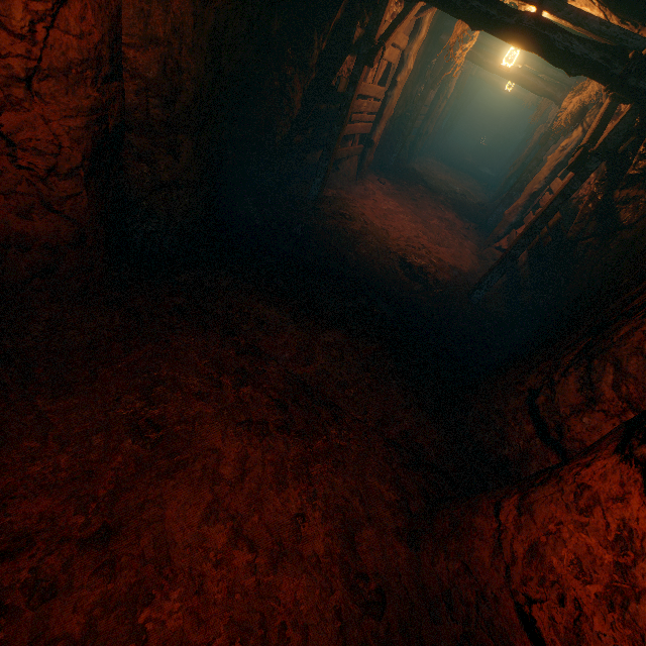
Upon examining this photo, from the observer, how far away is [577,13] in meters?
4.61

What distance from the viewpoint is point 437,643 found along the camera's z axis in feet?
7.96

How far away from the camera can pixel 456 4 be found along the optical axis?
15.1 feet

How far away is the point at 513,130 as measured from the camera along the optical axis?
2452 cm

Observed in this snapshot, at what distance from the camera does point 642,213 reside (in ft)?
13.0

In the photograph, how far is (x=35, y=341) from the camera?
9.63 ft

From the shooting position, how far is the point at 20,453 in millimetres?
2336

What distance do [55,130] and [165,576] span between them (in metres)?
3.44

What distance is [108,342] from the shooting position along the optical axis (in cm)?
319

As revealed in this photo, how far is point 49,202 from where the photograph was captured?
2.81 meters

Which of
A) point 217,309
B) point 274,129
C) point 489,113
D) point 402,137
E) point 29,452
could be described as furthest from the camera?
point 489,113

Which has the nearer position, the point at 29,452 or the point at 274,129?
the point at 29,452

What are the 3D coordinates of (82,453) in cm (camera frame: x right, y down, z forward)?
(-189, 102, 253)

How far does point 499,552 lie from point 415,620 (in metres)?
0.86

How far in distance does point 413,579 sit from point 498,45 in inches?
520

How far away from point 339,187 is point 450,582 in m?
8.46

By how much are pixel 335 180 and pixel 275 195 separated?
8.80ft

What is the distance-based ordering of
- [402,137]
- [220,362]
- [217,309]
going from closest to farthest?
[220,362] < [217,309] < [402,137]

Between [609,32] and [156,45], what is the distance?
6.00m

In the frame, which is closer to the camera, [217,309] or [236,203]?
[217,309]

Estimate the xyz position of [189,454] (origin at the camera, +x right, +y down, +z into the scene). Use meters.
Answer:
(-1.13, 1.12, 2.74)

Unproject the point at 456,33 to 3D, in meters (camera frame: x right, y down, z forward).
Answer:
(2.36, -5.11, 5.71)

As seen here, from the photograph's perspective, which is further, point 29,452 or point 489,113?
point 489,113
